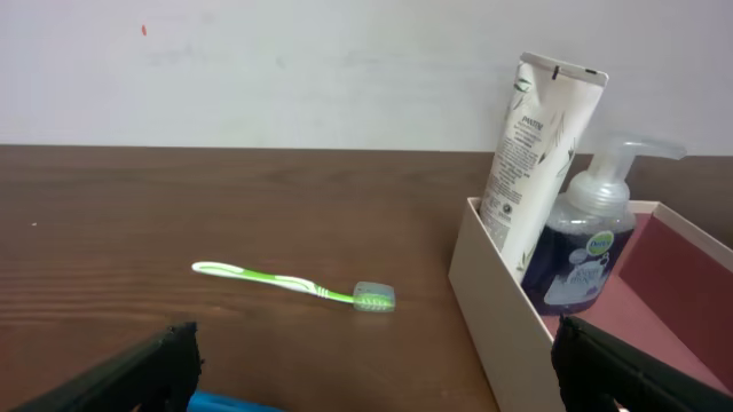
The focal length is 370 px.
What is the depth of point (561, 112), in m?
0.233
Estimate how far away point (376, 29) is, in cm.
52.5
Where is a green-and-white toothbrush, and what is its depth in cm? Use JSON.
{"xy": [372, 299], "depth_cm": 31.9}
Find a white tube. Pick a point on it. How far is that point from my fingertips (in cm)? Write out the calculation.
Where the fingertips would meet: at (365, 338), depth ≈ 9.5 cm
White tube: at (558, 87), depth ≈ 23.6 cm
Ahead = object depth - fingertip depth = 23.6 - 9.5 = 14.1 cm
Right of the fingertips ≈ 12.2 cm
Down from the fingertips ≈ -11.0 cm
Straight-line distance = sqrt(ahead^2 + right^2 + down^2) = sqrt(14.1^2 + 12.2^2 + (-11.0)^2) = 21.6 cm
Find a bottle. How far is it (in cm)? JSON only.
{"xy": [591, 221], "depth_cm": 28.1}
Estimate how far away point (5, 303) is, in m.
0.301
